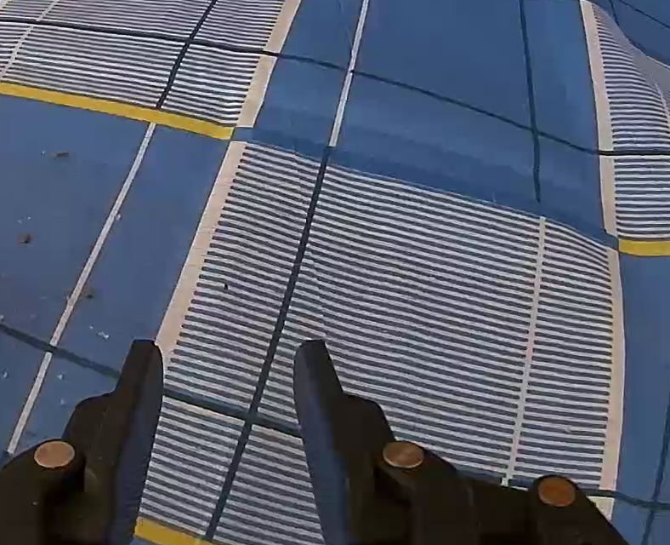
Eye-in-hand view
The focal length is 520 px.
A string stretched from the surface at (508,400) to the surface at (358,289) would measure 70 mm.
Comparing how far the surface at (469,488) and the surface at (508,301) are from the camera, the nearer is the surface at (469,488).
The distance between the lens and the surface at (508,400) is 181 mm.
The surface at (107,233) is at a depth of 189 mm.
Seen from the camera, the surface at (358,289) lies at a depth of 192 mm.
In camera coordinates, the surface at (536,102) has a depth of 237 mm.
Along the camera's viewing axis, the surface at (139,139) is 206 mm out.
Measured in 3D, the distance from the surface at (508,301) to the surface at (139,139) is 166 mm.
